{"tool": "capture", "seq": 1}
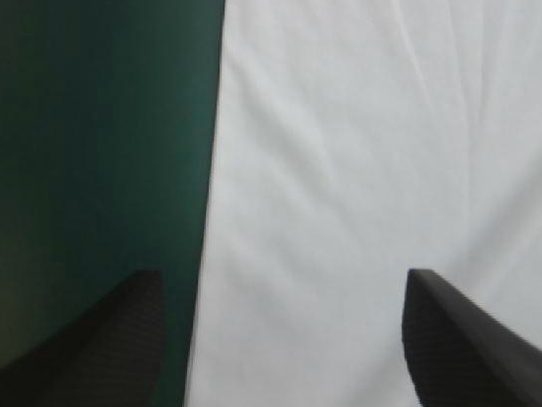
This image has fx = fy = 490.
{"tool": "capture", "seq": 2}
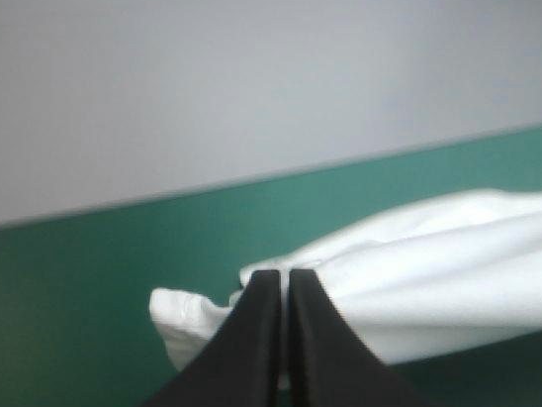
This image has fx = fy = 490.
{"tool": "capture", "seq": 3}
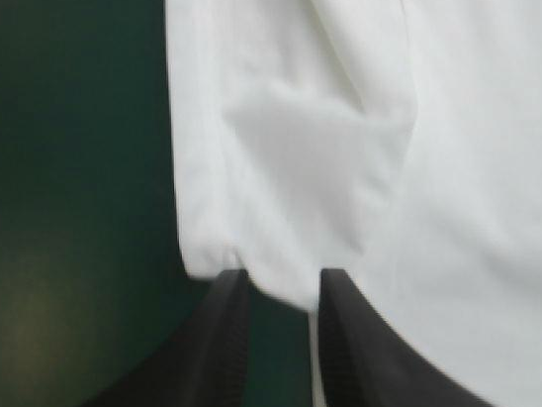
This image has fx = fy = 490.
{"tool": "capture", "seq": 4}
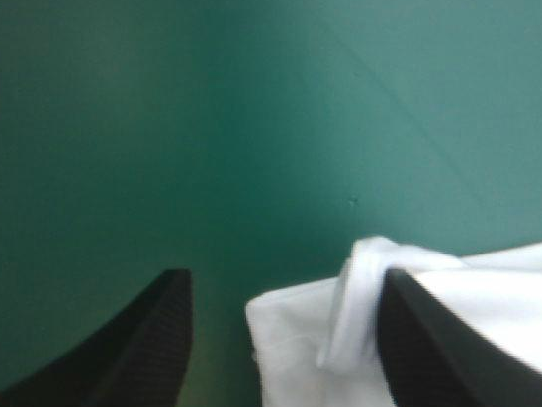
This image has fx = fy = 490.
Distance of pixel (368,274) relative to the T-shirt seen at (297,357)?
6 cm
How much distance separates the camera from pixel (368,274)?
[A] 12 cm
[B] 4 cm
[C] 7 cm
[A] 12 cm
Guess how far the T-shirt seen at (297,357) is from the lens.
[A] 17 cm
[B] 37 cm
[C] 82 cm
[A] 17 cm
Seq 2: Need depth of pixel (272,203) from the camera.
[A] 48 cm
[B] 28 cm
[A] 48 cm
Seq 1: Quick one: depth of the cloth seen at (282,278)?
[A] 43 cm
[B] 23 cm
[B] 23 cm
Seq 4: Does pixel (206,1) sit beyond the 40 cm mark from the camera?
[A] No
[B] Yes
[A] No
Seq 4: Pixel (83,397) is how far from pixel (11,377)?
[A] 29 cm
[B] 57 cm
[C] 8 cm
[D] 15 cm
[D] 15 cm
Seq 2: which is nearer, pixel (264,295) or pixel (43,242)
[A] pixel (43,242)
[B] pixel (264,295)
[B] pixel (264,295)
